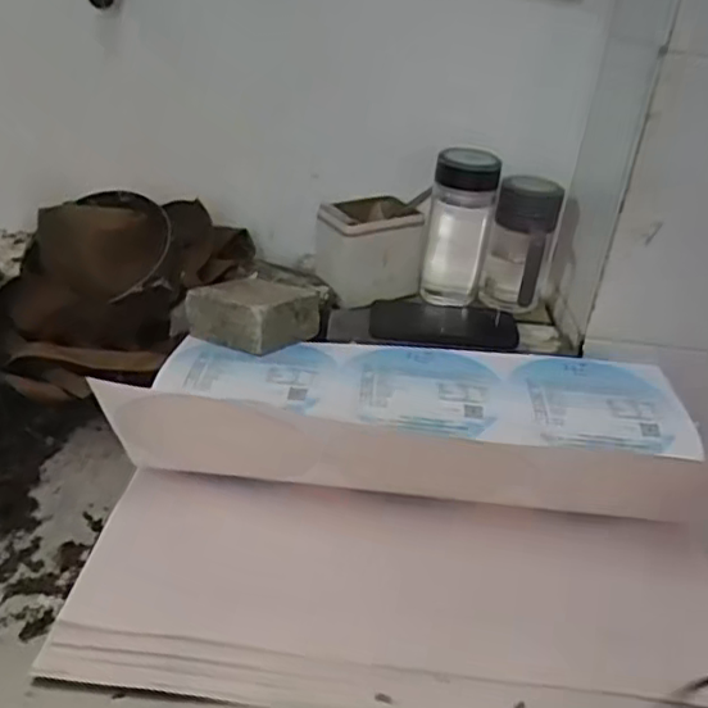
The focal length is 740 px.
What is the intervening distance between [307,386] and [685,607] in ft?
1.22

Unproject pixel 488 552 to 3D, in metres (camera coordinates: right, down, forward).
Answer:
(0.112, 0.166, 0.618)

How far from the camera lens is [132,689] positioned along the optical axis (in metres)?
0.47

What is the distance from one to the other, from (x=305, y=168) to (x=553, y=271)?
362 mm

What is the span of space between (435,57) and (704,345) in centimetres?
45.5

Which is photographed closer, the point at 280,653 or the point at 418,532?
the point at 280,653

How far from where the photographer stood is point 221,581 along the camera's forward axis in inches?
21.14

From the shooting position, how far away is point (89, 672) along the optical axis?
0.47 m

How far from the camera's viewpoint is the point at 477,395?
0.69 m

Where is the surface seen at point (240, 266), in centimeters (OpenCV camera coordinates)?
(-14.1, -10.9, 91.9)

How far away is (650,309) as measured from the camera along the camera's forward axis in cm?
81.9

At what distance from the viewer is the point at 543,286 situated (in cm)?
102.1

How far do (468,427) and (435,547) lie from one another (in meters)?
0.11

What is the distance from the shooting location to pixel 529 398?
0.69 metres

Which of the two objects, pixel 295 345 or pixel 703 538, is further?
pixel 295 345

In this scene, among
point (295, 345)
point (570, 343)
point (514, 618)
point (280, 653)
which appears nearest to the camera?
point (280, 653)

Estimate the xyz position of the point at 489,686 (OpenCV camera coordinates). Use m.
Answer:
(0.091, 0.223, 0.494)

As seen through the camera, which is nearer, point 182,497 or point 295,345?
point 182,497

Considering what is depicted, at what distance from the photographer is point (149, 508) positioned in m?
0.59

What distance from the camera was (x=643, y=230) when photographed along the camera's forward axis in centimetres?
77.9

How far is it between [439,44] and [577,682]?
1.563ft

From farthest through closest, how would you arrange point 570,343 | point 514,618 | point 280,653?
point 570,343
point 514,618
point 280,653

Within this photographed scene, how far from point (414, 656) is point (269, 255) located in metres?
0.63
